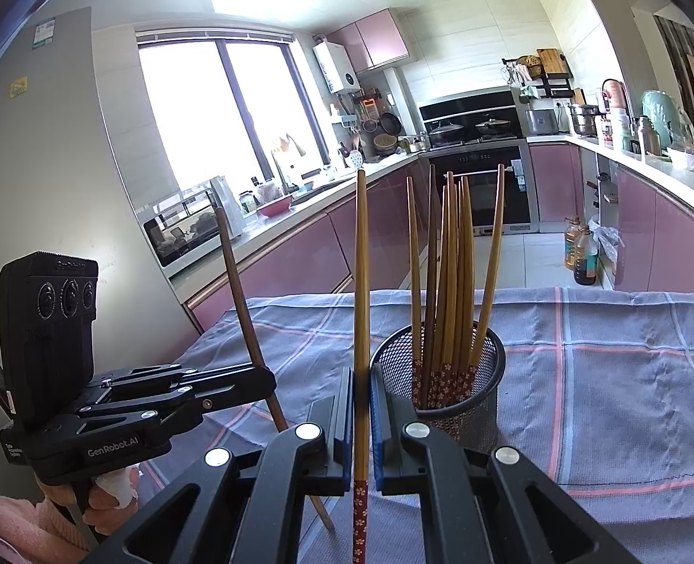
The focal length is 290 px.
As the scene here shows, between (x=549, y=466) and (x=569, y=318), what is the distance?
0.178 metres

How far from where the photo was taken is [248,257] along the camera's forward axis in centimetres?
89.9

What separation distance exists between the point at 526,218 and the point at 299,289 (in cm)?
193.4

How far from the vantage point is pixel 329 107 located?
217.6 cm

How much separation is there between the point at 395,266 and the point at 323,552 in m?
1.703

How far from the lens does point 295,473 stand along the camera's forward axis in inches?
2.38

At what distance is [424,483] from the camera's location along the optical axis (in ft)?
0.201

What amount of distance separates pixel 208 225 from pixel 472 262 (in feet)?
3.173

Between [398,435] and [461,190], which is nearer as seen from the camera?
[398,435]

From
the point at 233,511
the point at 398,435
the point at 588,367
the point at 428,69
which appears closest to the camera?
the point at 233,511

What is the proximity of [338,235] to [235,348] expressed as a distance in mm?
903

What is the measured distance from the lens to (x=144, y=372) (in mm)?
154

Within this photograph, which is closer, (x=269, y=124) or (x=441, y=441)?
(x=441, y=441)

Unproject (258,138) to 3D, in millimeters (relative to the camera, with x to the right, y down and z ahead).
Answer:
(-611, -988, 1759)

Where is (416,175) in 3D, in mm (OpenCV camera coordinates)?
(557, -875, 2220)

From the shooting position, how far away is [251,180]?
154.1 centimetres

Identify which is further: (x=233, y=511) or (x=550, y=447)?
(x=550, y=447)

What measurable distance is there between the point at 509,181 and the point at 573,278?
3.073 feet

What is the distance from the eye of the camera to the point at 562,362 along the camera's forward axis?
8.51 inches

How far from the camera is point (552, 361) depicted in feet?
0.733

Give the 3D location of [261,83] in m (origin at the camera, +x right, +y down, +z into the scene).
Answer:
(-0.660, -1.528, 1.784)

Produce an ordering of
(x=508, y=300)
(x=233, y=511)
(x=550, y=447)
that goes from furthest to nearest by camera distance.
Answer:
1. (x=508, y=300)
2. (x=550, y=447)
3. (x=233, y=511)

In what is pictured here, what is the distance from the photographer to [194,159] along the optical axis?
4.486 feet
